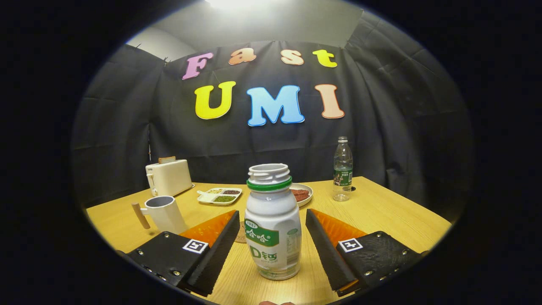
Give a pixel on a cream toaster, and its distance along the optical axis in mm.
=> [168, 177], 465 millimetres
Along the viewing direction, how far away is the round plate, in mm?
=> 450 millimetres.
